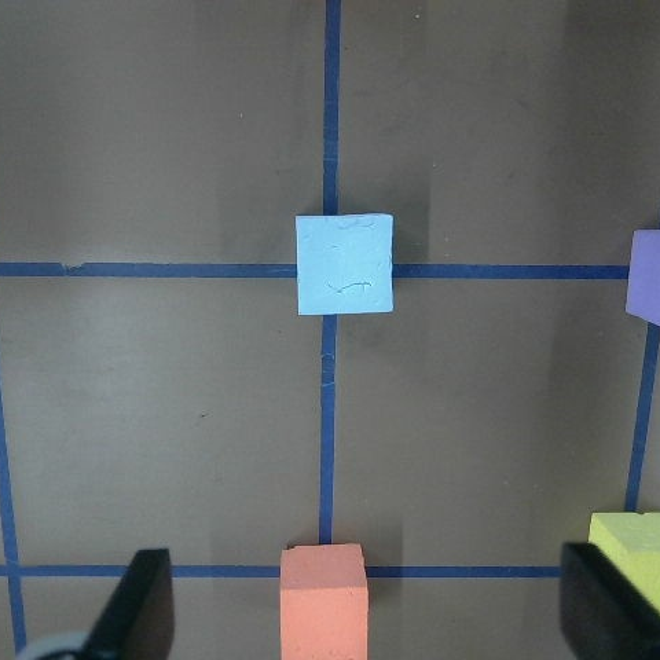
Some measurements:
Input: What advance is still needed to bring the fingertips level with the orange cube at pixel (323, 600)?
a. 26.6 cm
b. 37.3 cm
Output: a
